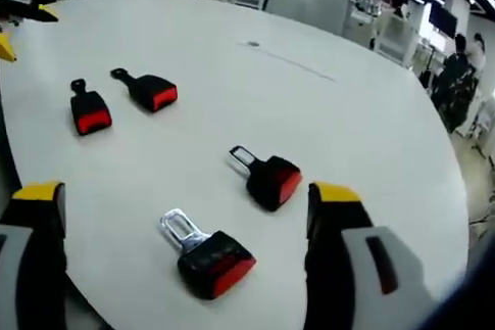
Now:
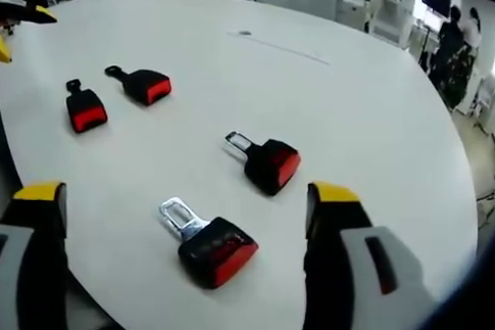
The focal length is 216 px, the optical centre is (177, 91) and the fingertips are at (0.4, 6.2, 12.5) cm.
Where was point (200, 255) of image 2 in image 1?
[200, 267]
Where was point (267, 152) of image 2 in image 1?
[270, 169]
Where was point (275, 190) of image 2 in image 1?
[275, 206]
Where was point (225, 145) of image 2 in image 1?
[228, 159]
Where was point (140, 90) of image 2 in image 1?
[146, 96]
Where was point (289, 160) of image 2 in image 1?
[291, 178]
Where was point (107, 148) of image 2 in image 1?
[110, 153]
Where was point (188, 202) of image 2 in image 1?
[189, 214]
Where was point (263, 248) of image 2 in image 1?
[261, 263]
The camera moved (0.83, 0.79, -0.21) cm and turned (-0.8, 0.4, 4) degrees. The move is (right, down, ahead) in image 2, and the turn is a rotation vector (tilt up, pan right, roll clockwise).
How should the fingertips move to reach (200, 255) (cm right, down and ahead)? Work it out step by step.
Match in image 1: (200, 267)
Lens distortion: too large to triangulate
Estimated depth: about 12.0 cm
Right of the camera: about 1.7 cm
Down from the camera: about 11.7 cm
From the fingertips = (right, down, depth) - fingertips = (1.7, 11.7, 12.0) - (0.4, 6.2, 12.5) = (1.3, 5.5, -0.5) cm
Between the fingers? no
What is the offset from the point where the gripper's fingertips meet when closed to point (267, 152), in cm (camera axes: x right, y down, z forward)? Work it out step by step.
Match in image 1: (270, 169)
Lens distortion: too large to triangulate
Estimated depth: about 19.7 cm
Right of the camera: about 9.1 cm
Down from the camera: about 6.2 cm
From the fingertips = (right, down, depth) - fingertips = (9.1, 6.2, 19.7) - (0.4, 6.2, 12.5) = (8.7, 0.0, 7.2) cm
Between the fingers? no
